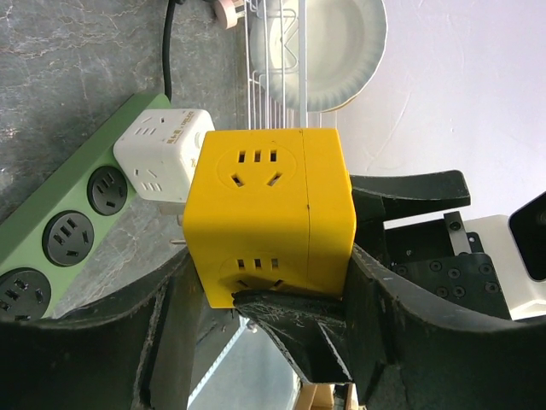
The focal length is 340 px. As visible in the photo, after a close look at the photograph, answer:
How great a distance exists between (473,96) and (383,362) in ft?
2.582

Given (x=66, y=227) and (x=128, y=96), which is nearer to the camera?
(x=66, y=227)

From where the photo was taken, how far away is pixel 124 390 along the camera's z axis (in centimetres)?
6.7

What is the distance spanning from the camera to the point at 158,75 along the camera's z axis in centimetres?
33.9

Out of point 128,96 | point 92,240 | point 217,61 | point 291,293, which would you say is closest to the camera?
point 291,293

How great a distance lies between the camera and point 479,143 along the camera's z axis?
72.4 centimetres

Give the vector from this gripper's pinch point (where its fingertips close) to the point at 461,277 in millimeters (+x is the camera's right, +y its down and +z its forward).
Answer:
(98, 18, 24)

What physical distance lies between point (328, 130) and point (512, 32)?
2.476ft

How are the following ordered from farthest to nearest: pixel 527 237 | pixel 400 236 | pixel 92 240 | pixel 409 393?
1. pixel 92 240
2. pixel 400 236
3. pixel 527 237
4. pixel 409 393

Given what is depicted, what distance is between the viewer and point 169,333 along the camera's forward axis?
0.088 m

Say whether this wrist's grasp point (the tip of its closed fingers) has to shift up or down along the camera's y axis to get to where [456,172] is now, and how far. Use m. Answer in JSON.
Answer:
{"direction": "up", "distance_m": 0.038}

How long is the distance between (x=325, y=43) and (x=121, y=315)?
20.48 inches

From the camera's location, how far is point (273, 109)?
642 mm

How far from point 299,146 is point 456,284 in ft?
0.369

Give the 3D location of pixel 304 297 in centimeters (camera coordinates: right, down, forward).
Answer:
(1.1, 3.6, 13.2)

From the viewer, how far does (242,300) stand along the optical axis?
5.18 inches

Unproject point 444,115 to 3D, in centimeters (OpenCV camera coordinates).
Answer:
(36.7, -19.9, 73.1)

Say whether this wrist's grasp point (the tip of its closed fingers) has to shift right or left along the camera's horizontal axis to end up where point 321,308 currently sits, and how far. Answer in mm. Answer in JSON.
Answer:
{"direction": "right", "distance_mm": 19}

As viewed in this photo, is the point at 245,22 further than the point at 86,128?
Yes

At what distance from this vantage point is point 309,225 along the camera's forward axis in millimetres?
110

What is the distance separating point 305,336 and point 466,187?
0.397 feet

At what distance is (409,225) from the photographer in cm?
21.3

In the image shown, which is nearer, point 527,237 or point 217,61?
point 527,237

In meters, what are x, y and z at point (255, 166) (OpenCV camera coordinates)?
(-0.008, -0.015, 0.127)

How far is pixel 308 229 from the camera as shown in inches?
4.34

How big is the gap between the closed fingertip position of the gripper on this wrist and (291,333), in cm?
4.0

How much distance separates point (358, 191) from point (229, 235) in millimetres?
95
